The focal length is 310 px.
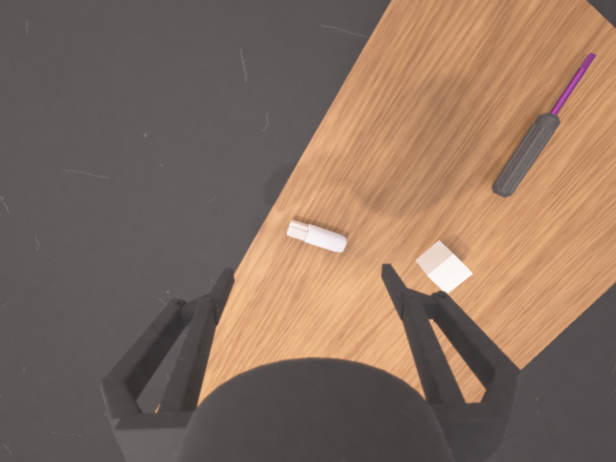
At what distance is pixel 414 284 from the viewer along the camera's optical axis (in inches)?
11.14

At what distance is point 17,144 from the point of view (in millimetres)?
223

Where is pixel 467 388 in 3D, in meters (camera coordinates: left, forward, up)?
(-0.173, 0.337, -0.171)

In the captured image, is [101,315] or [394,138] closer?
[394,138]

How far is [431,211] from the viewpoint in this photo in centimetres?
25.6

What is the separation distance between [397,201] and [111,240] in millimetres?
236

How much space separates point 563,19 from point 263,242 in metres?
0.262

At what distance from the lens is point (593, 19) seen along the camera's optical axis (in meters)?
0.209

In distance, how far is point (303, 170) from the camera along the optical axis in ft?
0.783

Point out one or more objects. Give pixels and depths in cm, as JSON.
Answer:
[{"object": "block", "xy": [443, 267], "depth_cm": 24.7}, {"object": "screwdriver", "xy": [535, 140], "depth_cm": 22.3}, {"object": "plug", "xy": [317, 236], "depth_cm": 24.6}]

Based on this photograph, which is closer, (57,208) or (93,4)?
(93,4)

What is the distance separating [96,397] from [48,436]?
8.5 cm

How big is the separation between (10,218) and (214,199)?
160 mm

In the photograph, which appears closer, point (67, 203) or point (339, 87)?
point (339, 87)

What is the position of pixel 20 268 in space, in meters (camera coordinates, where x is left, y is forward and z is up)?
(0.240, 0.260, -0.031)

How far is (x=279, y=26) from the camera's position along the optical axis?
0.665ft

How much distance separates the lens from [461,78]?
0.219 metres

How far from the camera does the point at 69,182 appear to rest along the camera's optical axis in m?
0.235
